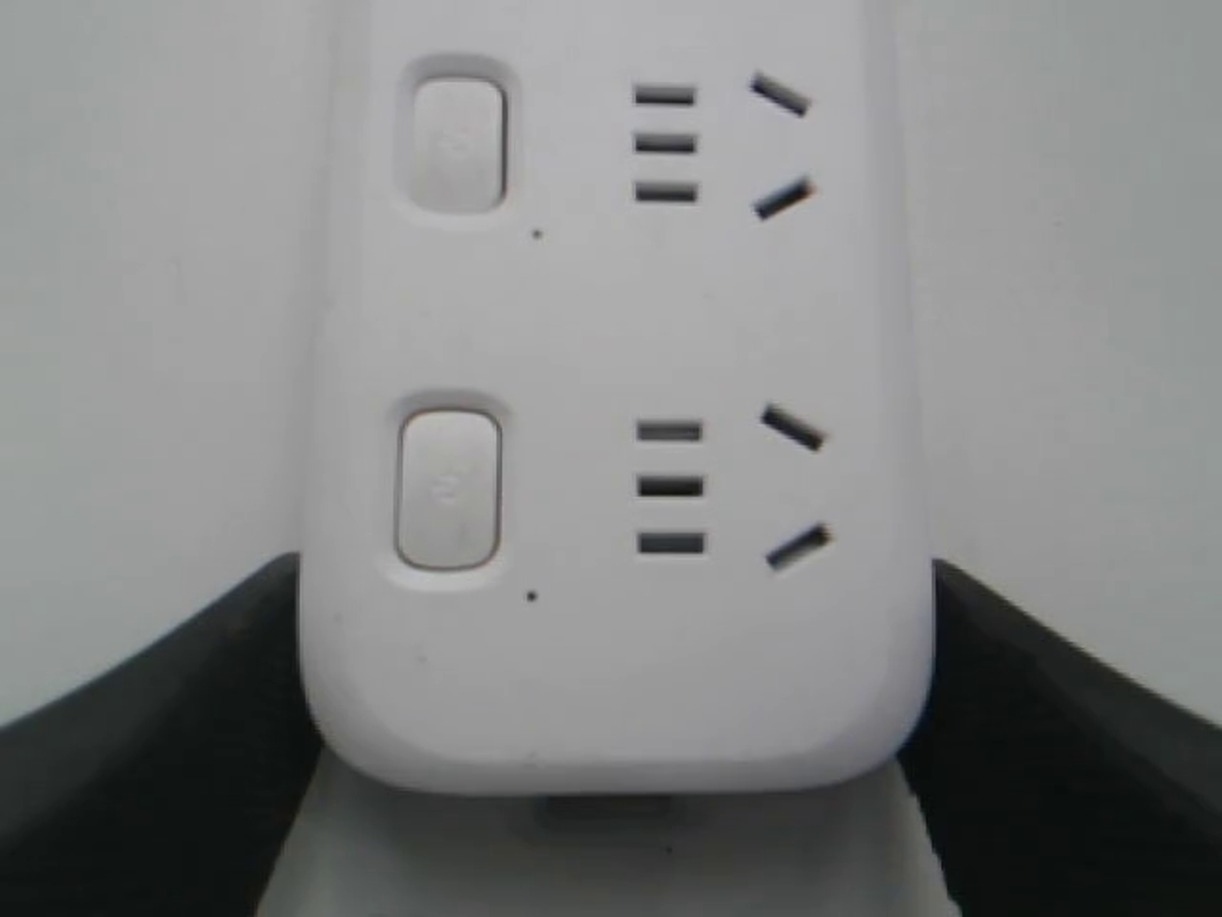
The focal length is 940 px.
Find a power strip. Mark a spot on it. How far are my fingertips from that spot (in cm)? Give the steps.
Where the fingertips would meet: at (620, 666), depth ~ 12.0 cm
Power strip: at (617, 554), depth ~ 9.4 cm
Ahead = object depth - fingertip depth = 9.4 - 12.0 = -2.6 cm
Right of the fingertips ~ -0.1 cm
Down from the fingertips ~ -1.8 cm
Straight-line distance = sqrt(ahead**2 + right**2 + down**2) = sqrt((-2.6)**2 + (-0.1)**2 + (-1.8)**2) = 3.2 cm
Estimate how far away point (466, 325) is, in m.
0.10
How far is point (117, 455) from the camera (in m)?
0.13
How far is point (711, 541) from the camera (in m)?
0.10
